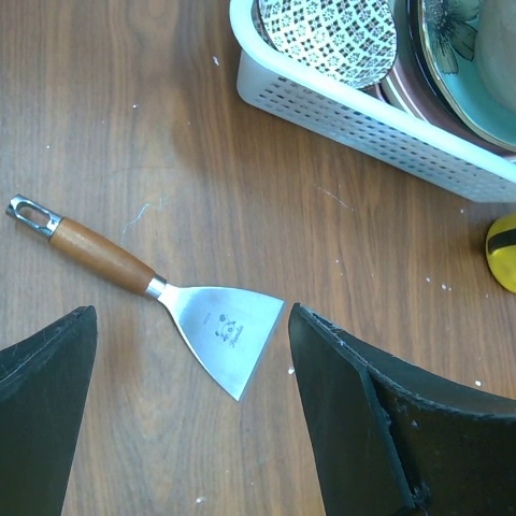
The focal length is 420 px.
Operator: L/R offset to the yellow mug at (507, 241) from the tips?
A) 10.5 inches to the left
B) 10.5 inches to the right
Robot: B)
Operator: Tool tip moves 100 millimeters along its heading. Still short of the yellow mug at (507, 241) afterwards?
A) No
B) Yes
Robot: B)
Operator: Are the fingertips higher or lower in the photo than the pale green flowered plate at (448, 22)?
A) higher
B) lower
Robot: B)
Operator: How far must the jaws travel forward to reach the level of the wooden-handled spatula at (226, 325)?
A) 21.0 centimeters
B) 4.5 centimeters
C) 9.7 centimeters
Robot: C)
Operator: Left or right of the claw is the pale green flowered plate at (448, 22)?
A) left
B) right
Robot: B)
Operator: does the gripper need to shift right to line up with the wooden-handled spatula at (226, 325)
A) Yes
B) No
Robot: A)
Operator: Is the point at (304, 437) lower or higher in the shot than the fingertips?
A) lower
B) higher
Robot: A)
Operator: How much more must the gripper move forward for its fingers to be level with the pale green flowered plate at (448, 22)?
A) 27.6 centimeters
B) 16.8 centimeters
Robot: A)
